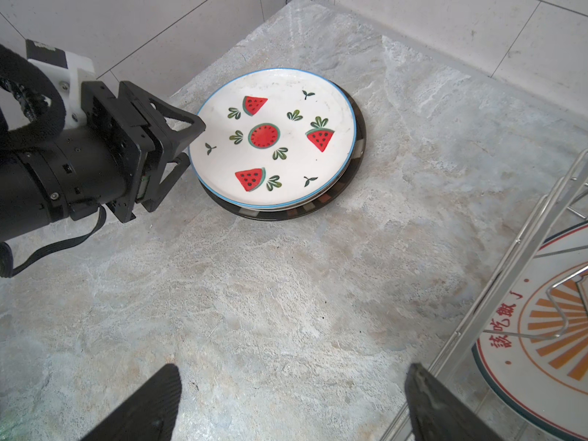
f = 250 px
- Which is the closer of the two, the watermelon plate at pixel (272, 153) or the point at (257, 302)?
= point at (257, 302)
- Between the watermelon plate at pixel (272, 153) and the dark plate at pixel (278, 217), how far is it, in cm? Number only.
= 8.2
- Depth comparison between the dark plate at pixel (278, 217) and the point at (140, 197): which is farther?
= dark plate at pixel (278, 217)
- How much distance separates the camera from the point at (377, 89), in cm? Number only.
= 38.4
